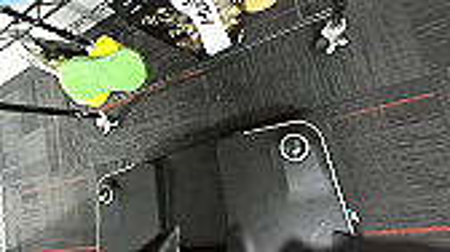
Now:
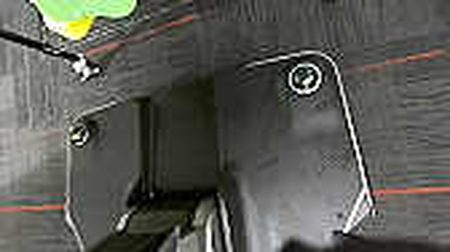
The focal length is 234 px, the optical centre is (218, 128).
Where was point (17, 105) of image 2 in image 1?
[49, 155]
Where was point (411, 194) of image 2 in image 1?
[417, 234]
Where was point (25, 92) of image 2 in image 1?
[55, 143]
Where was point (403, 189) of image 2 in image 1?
[409, 229]
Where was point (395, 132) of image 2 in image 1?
[396, 173]
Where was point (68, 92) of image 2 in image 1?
[92, 143]
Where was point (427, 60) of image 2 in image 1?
[417, 103]
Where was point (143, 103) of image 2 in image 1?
[158, 163]
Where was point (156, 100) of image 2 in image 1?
[170, 159]
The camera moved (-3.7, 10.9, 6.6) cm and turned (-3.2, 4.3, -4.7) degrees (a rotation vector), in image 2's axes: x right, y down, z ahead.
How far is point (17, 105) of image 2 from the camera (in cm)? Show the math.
In image 1: (49, 155)
Lens distortion: small
Corrected for the turn = (49, 155) rotated by (3.2, -4.3, 4.7) degrees = (20, 128)
Parallax in y = 128 - 105 = 23 px
Pixels from centre = 128 - 128 = 0 px
Depth = (focal length * move down - pixels from centre * move ahead) / parallax = (234 * 10.9 - 0 * 6.6) / 23 = (2550.6 - 0) / 23 = 2550.6 / 23 = 110.9 cm
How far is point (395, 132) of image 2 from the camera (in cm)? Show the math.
In image 1: (396, 173)
Lens distortion: small
Corrected for the turn = (396, 173) rotated by (3.2, -4.3, 4.7) degrees = (365, 170)
Parallax in y = 170 - 132 = 38 px
Pixels from centre = 170 - 128 = 42 px
Depth = (focal length * move down - pixels from centre * move ahead) / parallax = (234 * 10.9 - 42 * 6.6) / 38 = (2550.6 - 277.2) / 38 = 2273.4 / 38 = 59.8 cm
